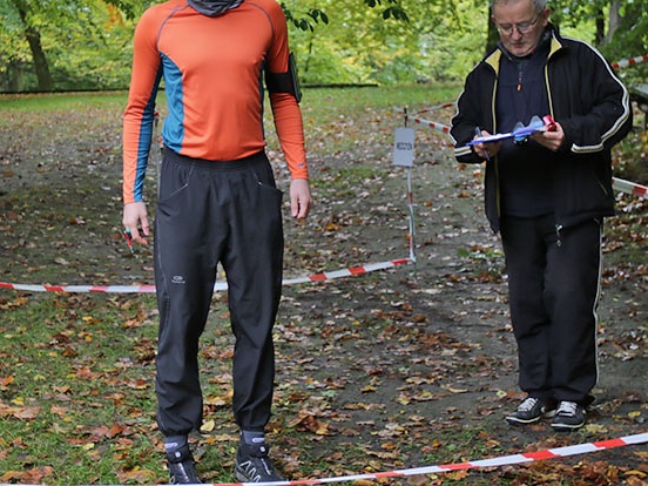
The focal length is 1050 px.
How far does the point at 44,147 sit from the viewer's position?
1786 centimetres

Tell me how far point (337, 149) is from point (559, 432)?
1246 cm

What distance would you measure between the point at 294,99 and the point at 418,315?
3.67 meters

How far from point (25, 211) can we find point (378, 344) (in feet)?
20.5

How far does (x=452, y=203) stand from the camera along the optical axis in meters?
12.3

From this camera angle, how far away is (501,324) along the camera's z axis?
296 inches

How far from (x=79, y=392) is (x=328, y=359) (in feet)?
5.39

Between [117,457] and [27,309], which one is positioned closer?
[117,457]

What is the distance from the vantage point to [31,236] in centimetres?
1082

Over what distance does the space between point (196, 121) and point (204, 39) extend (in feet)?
1.07

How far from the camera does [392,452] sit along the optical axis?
5047 mm

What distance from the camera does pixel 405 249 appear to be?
33.7 feet

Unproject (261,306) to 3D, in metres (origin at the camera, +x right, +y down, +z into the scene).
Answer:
(-0.26, 0.26, 4.36)

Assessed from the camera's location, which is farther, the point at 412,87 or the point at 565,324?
the point at 412,87

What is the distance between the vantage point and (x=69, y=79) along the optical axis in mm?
42682

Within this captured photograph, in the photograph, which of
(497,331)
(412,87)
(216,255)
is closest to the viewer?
(216,255)

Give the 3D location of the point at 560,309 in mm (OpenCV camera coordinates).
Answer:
(1122, 313, 5084)

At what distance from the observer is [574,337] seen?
16.7ft

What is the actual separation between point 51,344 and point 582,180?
12.9 feet

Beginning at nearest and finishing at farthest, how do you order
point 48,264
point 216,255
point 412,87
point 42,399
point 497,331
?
1. point 216,255
2. point 42,399
3. point 497,331
4. point 48,264
5. point 412,87

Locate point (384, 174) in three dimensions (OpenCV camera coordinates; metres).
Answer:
(0.84, -0.95, 14.64)

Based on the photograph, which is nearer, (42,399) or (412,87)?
(42,399)

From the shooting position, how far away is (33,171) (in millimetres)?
15084
